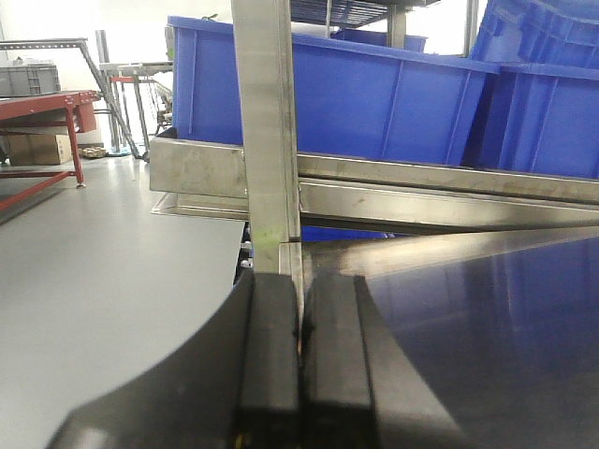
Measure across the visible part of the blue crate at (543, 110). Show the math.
True span ≈ 14.6 cm
Edges: (537, 172), (548, 64)
Span in pixels = √((548 - 537)² + (172 - 64)²) = 109 px
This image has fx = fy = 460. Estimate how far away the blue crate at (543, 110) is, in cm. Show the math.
Depth = focal length × true span / span in pixels = 460 × 14.6 / 109 = 61.6 cm
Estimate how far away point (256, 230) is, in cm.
58.3
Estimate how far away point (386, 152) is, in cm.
69.5
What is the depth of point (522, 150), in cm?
64.3
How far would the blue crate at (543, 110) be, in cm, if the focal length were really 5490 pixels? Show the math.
Depth = focal length × true span / span in pixels = 5490 × 14.6 / 109 = 735.4 cm
